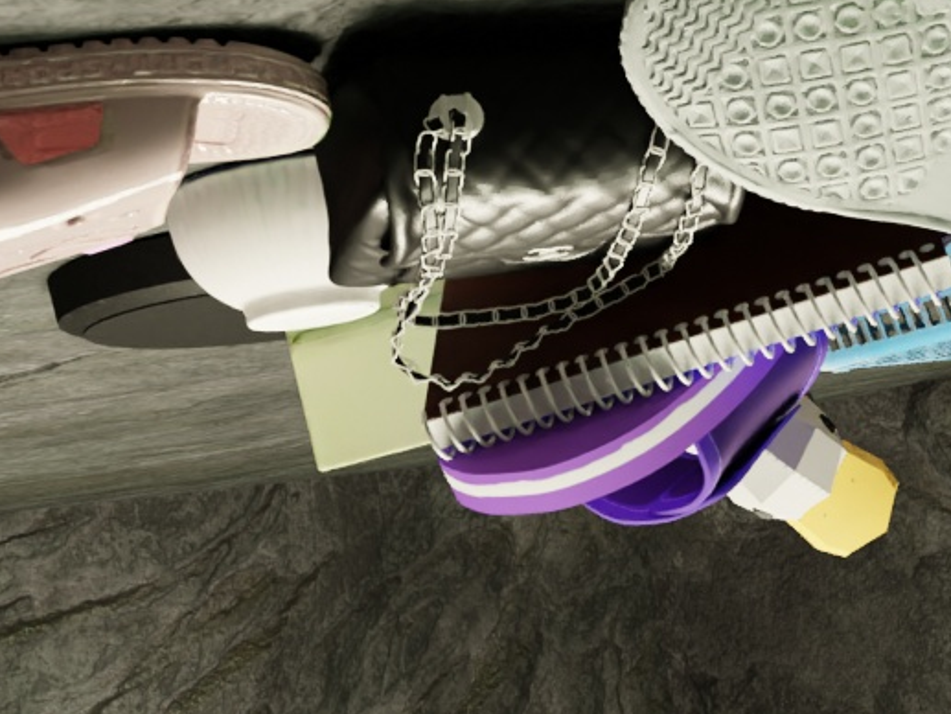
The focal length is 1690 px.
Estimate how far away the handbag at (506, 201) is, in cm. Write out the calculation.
Edge pixels: (329, 275), (619, 59)
Physical size ~ 13.0 cm
Size in the image = sqrt((619 - 329)**2 + (275 - 59)**2) = 362 px
Distance = focal length * physical size / size in the image = 1690 * 13.0 / 362 = 60.7 cm
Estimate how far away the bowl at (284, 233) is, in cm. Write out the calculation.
Edge pixels: (226, 168), (315, 328)
Physical size ~ 8.2 cm
Size in the image = sqrt((315 - 226)**2 + (328 - 168)**2) = 183 px
Distance = focal length * physical size / size in the image = 1690 * 8.2 / 183 = 75.7 cm
